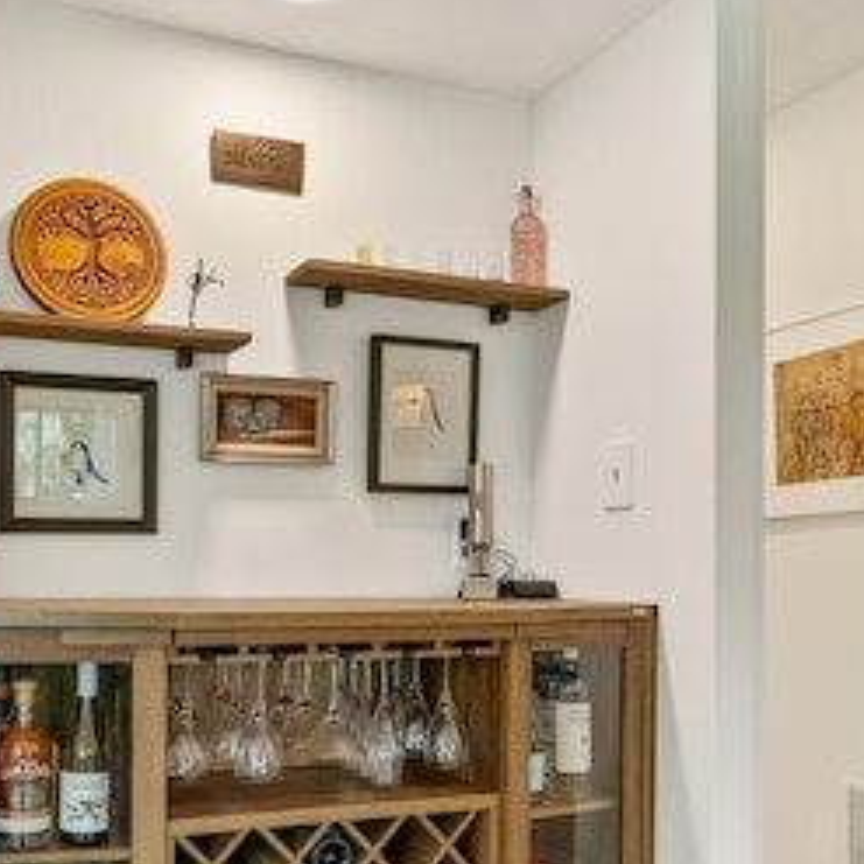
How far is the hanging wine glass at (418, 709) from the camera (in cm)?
207.2
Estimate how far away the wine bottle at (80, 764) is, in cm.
170.3
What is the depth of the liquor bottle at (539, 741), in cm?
202.0
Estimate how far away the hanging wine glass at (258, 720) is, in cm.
194.1
